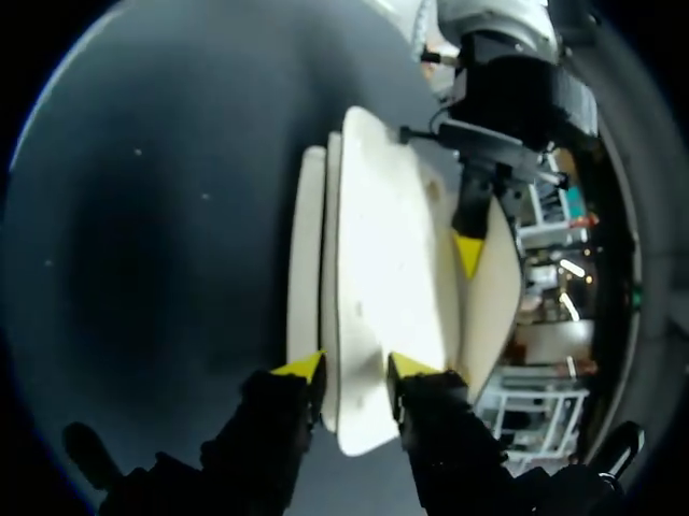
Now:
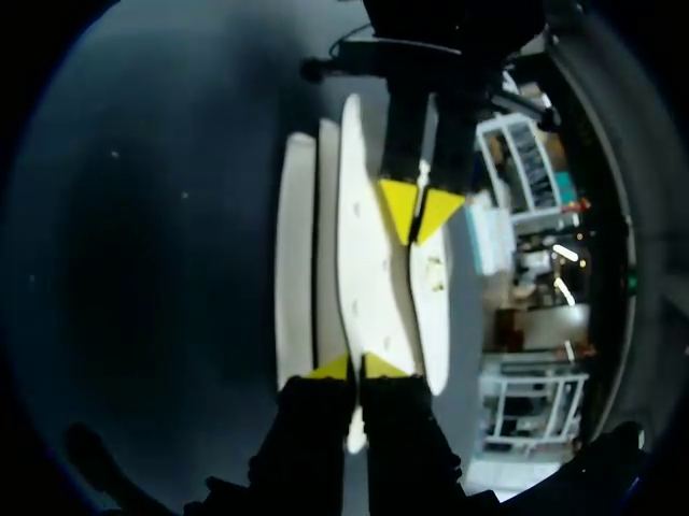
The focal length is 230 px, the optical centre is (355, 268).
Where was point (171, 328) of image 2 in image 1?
[185, 320]
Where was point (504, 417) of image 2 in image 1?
[502, 431]
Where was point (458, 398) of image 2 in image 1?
hidden
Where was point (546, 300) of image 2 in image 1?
[550, 315]
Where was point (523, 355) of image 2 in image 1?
[525, 369]
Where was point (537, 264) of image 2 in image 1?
[544, 279]
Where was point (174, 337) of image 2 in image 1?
[188, 328]
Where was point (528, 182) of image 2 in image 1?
[537, 196]
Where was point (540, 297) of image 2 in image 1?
[545, 312]
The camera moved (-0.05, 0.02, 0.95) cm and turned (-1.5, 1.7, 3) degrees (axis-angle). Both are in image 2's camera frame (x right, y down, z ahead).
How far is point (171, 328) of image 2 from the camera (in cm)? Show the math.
Same point in image 1: (185, 320)
Lens distortion: too large to triangulate
Depth ≈ 8.2 cm
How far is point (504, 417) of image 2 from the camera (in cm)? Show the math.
Same point in image 1: (502, 431)
Lens distortion: too large to triangulate
Depth ≈ 253.6 cm
